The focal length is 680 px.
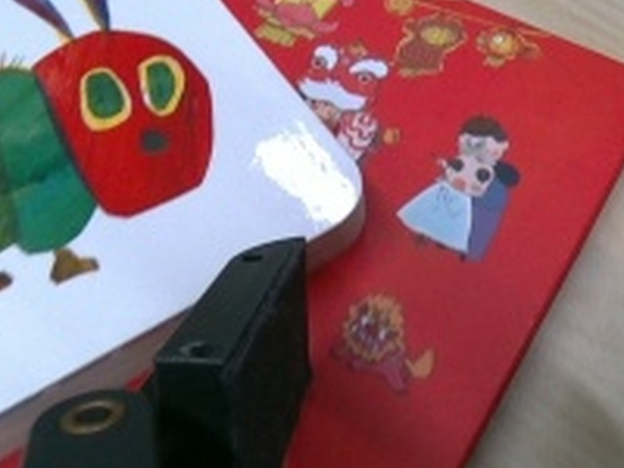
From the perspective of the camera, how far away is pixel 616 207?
127mm

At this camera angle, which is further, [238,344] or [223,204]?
[223,204]

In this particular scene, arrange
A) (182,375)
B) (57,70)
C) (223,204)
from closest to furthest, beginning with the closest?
(182,375) < (223,204) < (57,70)

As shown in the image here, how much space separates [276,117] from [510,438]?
69 mm

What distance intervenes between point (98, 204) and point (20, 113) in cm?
2.5

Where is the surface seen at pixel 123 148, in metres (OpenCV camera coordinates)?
(-0.032, -0.015, 0.122)

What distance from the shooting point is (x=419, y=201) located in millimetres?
120

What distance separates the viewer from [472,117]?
0.422 feet

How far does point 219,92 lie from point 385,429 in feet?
0.219

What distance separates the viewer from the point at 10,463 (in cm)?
9.5

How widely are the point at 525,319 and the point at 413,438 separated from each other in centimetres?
2.7

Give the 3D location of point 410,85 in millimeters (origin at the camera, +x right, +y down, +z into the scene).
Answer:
(20, -30, 134)

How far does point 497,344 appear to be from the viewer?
0.347 ft

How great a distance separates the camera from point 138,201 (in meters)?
0.117

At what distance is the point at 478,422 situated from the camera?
0.100 m

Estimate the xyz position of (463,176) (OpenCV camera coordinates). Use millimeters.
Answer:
(28, -11, 122)

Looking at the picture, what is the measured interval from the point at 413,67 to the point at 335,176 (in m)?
0.035

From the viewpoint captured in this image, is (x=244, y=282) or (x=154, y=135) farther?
(x=154, y=135)

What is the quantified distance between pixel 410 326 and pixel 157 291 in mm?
39

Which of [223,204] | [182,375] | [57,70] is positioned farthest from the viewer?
[57,70]

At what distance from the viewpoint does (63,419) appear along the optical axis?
0.211 ft

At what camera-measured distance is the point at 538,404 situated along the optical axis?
0.362 feet

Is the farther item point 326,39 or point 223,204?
point 326,39
